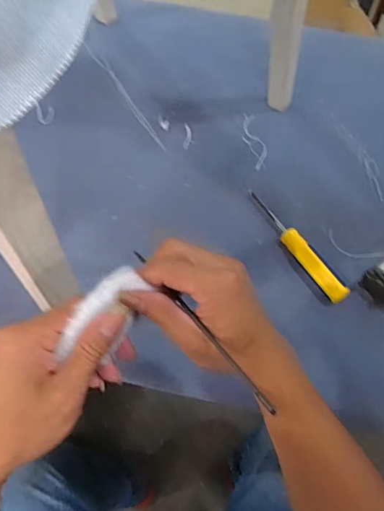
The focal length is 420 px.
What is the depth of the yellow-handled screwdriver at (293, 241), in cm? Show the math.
Edges: (249, 194), (343, 299)
Actual size across the line of sight ≈ 18.8 cm
Apparent size = √((343 - 249)² + (299 - 194)²) = 141 px
Depth = focal length × actual size / apparent size = 420 × 18.8 / 141 = 56.0 cm
